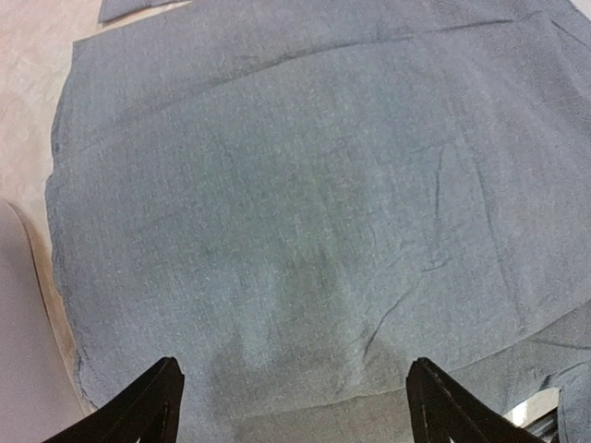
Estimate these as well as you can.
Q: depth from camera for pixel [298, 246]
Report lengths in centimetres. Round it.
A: Depth: 21 centimetres.
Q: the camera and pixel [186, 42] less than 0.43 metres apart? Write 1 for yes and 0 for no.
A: 1
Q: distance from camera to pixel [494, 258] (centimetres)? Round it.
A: Pixel [494, 258] sits about 20 centimetres away.
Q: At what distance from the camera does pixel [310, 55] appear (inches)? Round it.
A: 8 inches from the camera.
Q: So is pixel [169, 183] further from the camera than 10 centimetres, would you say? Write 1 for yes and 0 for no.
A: 1
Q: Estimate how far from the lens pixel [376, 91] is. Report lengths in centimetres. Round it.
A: Pixel [376, 91] sits about 21 centimetres away.
